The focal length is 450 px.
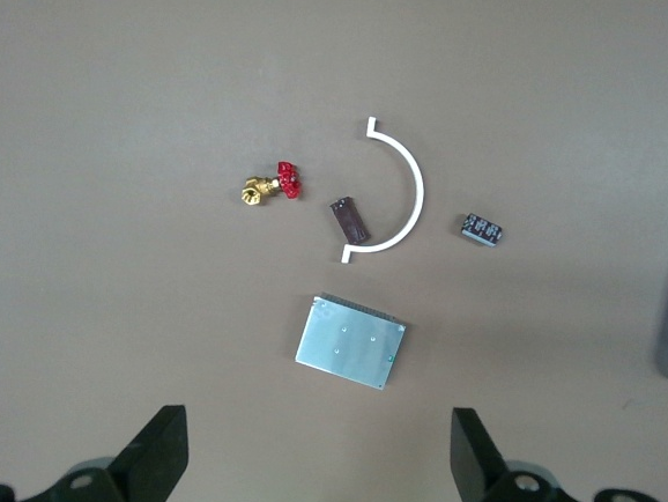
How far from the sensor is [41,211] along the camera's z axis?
67.2cm

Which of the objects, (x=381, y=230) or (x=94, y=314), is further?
(x=94, y=314)

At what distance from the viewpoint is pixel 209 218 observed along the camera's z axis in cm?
65.0

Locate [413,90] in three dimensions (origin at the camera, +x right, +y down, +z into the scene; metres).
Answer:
(0.107, -0.215, 0.603)

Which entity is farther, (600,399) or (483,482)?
(600,399)

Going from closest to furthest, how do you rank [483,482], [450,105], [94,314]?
[483,482] → [450,105] → [94,314]

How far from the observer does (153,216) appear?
0.657m

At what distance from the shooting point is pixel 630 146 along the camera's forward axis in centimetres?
58.6

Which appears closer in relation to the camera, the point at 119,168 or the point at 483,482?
the point at 483,482

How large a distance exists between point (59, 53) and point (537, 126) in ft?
2.194

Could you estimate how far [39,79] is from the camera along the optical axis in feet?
2.127

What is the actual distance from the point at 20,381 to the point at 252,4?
2.184 feet

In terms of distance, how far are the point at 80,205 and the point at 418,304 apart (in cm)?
51.5

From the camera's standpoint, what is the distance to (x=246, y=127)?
24.79 inches

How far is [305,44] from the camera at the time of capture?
1.998ft

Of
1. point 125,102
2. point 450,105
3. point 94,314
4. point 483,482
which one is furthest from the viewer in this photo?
point 94,314

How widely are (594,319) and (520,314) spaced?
10.4cm

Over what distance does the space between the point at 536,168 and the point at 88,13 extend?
651 mm

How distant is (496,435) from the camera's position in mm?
649

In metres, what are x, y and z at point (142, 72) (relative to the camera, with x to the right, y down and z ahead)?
(-0.266, -0.248, 0.634)

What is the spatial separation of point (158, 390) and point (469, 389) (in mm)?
470

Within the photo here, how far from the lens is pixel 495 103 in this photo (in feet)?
1.953

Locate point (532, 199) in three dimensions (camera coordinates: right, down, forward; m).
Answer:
(0.272, -0.070, 0.606)
